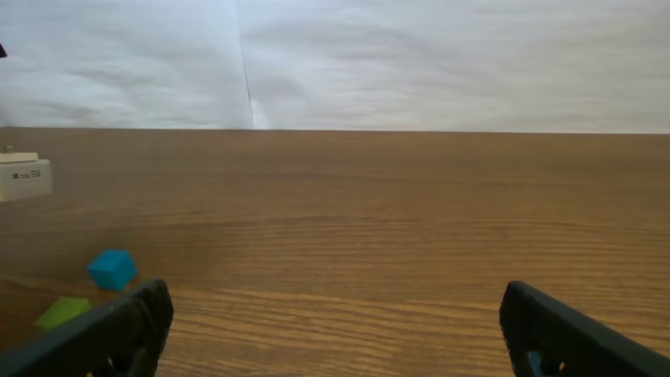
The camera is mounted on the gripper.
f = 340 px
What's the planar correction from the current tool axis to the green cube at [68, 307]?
Left: 22.1 centimetres; down: 14.3 centimetres

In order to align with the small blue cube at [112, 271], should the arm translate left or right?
Left

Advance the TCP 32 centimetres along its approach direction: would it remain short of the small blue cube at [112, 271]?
No

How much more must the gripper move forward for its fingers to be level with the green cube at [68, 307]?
12.4 centimetres

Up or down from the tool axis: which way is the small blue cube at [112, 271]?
Down

